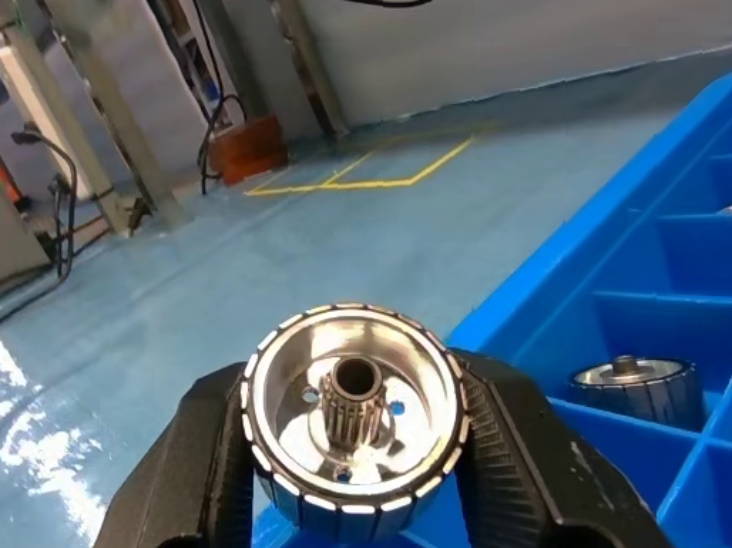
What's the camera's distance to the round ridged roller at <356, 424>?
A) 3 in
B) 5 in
A
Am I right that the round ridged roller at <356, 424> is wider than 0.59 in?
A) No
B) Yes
B
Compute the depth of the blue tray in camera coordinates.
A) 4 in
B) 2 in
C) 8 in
C
